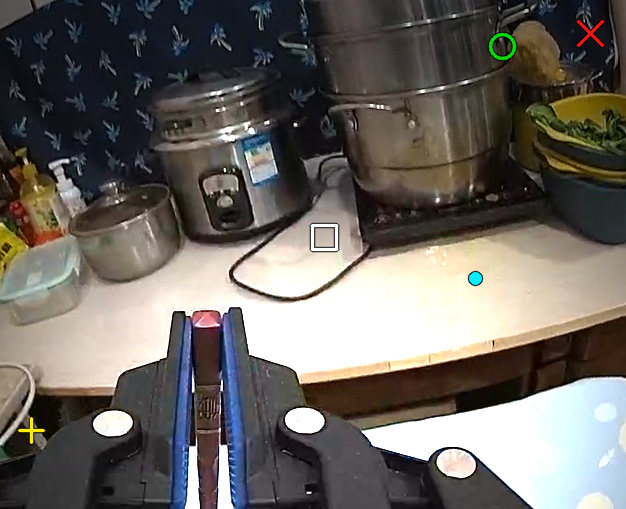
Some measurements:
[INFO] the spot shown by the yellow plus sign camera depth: 58.8 centimetres
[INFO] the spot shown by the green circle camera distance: 59.0 centimetres
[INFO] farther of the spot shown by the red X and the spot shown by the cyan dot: The spot shown by the red X
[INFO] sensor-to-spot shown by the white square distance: 77.6 centimetres
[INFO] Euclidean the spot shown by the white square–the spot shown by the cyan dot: 26.9 centimetres
